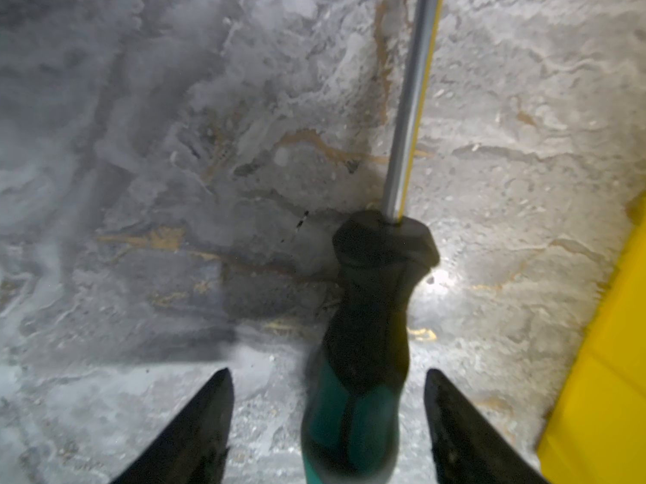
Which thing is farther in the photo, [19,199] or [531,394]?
[531,394]

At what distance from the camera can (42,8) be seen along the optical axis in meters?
0.071

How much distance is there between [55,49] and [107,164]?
0.028 metres

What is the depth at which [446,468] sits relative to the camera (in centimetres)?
8.2

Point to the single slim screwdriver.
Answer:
(367,320)

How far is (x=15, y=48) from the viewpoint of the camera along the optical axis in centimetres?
7.4

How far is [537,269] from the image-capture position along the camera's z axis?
3.93 inches

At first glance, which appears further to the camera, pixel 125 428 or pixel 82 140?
pixel 125 428

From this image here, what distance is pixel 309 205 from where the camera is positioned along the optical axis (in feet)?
0.295

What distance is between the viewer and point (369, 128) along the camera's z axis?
0.083 meters

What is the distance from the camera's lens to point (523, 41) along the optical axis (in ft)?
0.247

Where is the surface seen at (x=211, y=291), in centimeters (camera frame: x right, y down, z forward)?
(-3.7, 1.5, 9.9)

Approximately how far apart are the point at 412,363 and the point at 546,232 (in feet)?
0.212

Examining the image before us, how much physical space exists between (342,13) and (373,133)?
29 mm

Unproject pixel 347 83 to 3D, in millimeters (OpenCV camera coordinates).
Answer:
(7, -41, 78)

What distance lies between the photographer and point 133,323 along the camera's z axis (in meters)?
0.102

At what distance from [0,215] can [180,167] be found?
0.181 feet

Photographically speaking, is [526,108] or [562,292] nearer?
[526,108]
